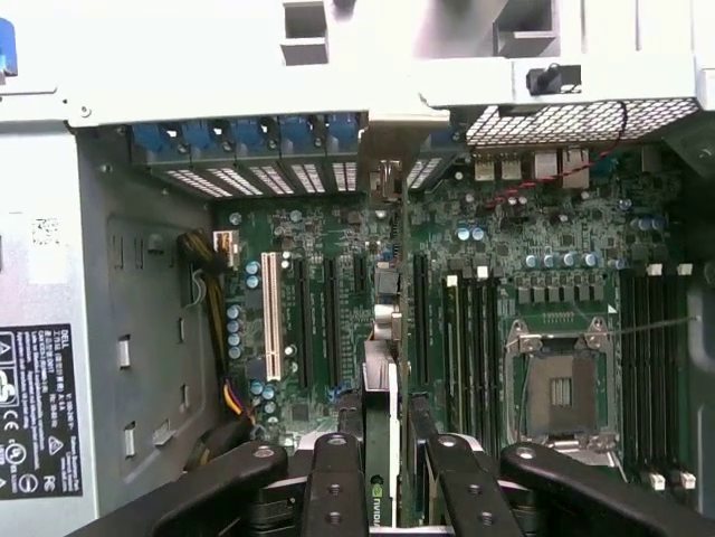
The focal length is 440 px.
distance from the gpu at pixel (380,386) to the motherboard at pixel (492,235) is roughly 8 inches
Looking at the gpu at pixel (380,386) and the motherboard at pixel (492,235), the camera sits closer to the gpu.
Relative to the camera, the surface at (661,76) sits at a depth of 6 inches.
The estimated depth of the surface at (530,228) from the camera is 12 inches.
The range from the camera to the surface at (343,239) is 12 inches.
Looking at the surface at (657,285) and the surface at (578,502), what sits nearer the lens is the surface at (578,502).
The distance between the lens and the surface at (20,435) is 6 inches.
The segment joining the surface at (661,76) and the surface at (20,435) has a length of 11 inches.
